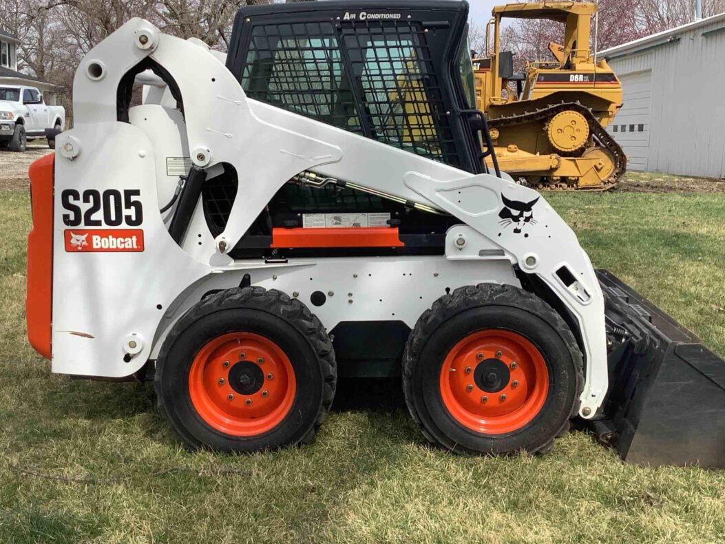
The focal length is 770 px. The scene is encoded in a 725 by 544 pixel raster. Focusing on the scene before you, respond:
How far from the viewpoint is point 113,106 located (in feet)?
11.8

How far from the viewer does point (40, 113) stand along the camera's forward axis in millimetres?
27432

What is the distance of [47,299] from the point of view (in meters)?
3.69

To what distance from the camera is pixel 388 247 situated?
12.3ft

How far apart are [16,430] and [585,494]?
277cm

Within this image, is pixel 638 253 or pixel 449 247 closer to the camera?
pixel 449 247

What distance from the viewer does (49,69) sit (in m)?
63.4

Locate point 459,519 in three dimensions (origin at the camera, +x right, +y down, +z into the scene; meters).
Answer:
(0.38, 0.96, 3.03)

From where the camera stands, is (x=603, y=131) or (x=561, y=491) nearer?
(x=561, y=491)

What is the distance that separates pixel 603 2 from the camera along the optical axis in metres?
46.1

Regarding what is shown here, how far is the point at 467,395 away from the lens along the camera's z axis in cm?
358

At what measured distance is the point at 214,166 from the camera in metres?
3.59

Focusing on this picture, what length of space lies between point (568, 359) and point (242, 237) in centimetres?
160

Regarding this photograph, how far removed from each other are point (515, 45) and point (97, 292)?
153 ft

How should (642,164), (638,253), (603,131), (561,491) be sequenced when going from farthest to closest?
(642,164), (603,131), (638,253), (561,491)

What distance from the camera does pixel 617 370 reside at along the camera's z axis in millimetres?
3843

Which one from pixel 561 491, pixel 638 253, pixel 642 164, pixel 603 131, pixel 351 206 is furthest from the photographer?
pixel 642 164

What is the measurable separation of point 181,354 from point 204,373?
0.17m

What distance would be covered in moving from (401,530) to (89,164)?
2.10 m

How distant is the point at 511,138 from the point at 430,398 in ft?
38.1

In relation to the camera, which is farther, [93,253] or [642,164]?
[642,164]

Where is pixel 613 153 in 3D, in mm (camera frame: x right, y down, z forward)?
(4655, -2193, 14236)

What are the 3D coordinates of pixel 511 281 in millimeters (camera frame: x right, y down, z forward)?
(722, 45, 3721)
